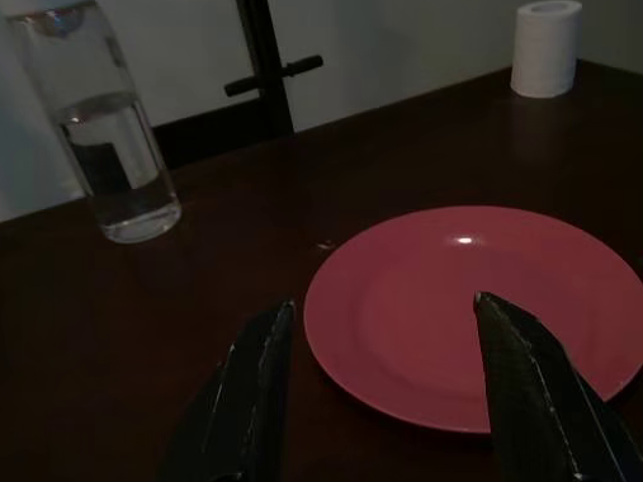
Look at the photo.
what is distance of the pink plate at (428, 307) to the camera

About 13.3 in

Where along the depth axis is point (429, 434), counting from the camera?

About 10.4 in

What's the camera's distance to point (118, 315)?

About 15.7 in

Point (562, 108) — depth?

About 22.9 in

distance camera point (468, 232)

About 15.3 in

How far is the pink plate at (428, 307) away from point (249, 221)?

About 8.2 in

